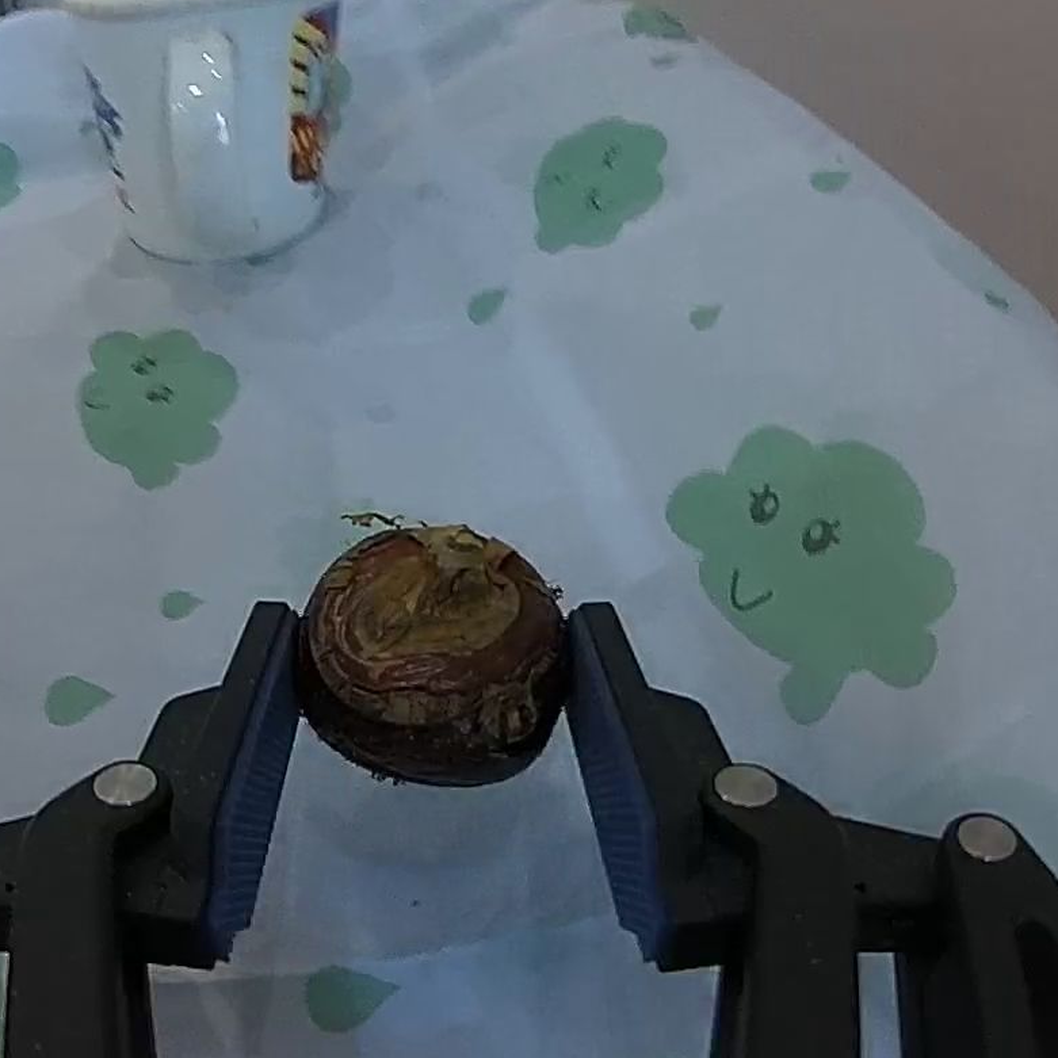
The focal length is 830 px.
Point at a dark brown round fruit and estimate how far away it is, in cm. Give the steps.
Position in the image: (432, 652)
Endpoints: (432, 524), (432, 783)
Size in the image = 783 - 524 = 259 px
True size ~ 3.5 cm
Distance from the camera = focal length * true size / size in the image = 830 * 3.5 / 259 = 11.2 cm
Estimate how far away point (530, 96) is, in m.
0.301
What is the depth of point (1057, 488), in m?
0.125
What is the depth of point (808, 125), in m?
0.235
